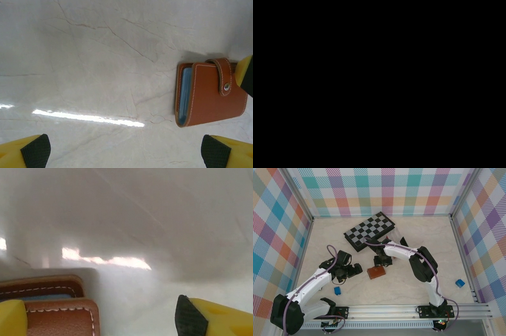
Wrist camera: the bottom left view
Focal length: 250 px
For alignment with the card holder at (59, 334), what lateral step should the arm take in mm?
-> left: 16 mm
